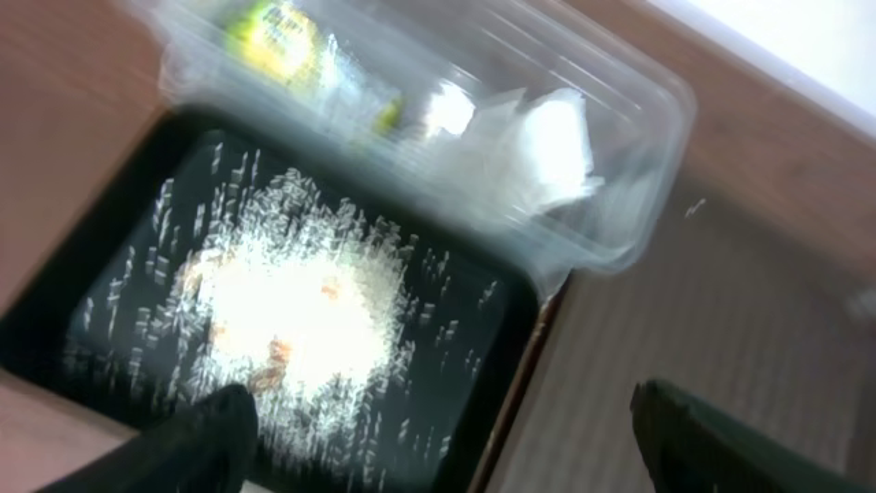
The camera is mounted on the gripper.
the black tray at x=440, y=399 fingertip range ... 22 centimetres
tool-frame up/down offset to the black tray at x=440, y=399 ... down by 16 centimetres
